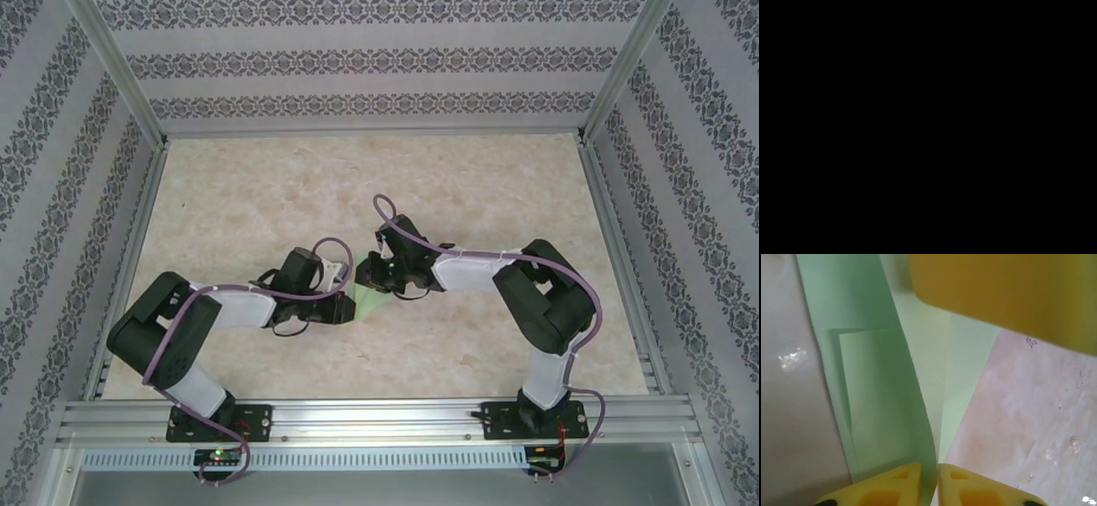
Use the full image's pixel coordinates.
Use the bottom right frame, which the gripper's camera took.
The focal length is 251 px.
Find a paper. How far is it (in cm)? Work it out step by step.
Pixel: (876, 394)
Edges: (826, 380), (911, 358)
Size in the image = sqrt((911 - 826)^2 + (380 - 358)^2) = 88 px
Real size ≈ 3.1 cm
Depth = focal length * real size / size in the image = 251 * 3.1 / 88 = 8.8 cm
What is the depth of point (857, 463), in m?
0.083
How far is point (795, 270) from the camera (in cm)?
7.0
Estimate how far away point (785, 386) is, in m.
0.069
